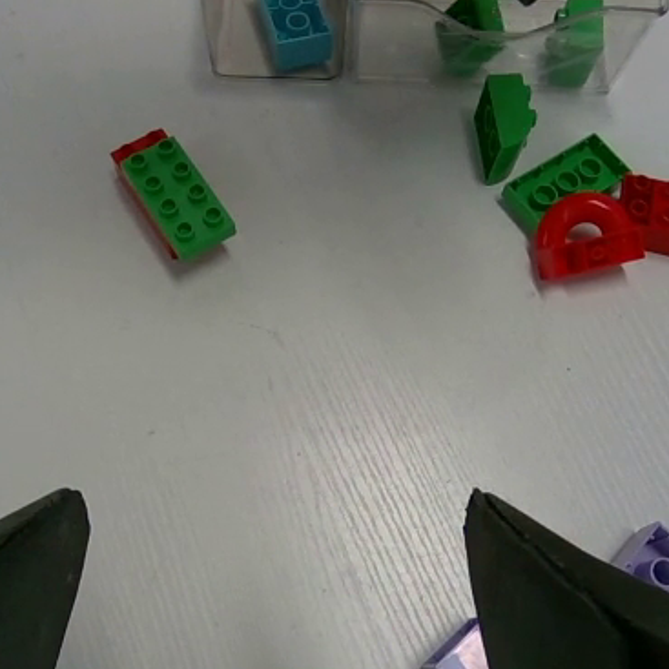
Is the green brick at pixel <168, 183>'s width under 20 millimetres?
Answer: No.
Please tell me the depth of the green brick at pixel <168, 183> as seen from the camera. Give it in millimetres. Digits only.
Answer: 358
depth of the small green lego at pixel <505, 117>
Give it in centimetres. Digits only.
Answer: 37.0
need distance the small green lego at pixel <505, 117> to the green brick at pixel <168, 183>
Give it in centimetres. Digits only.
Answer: 17.8
